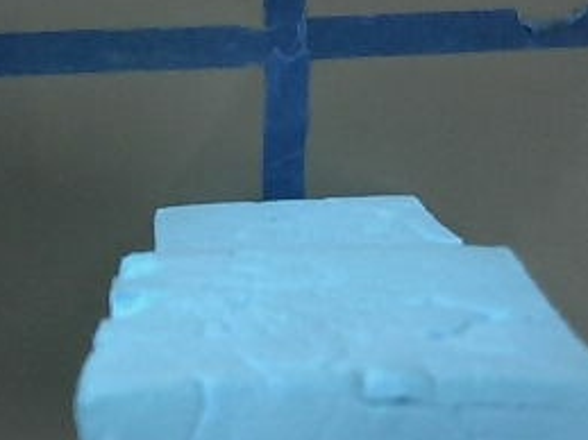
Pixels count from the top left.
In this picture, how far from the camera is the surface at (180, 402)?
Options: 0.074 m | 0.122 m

0.122 m

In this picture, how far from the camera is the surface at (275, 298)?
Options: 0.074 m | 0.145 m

0.145 m

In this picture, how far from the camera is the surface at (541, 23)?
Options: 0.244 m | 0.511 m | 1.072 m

0.244 m

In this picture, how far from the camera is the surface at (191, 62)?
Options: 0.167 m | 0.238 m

0.238 m

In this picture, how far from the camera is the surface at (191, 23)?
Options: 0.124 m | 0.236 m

0.236 m

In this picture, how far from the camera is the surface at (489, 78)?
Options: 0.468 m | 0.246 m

0.246 m

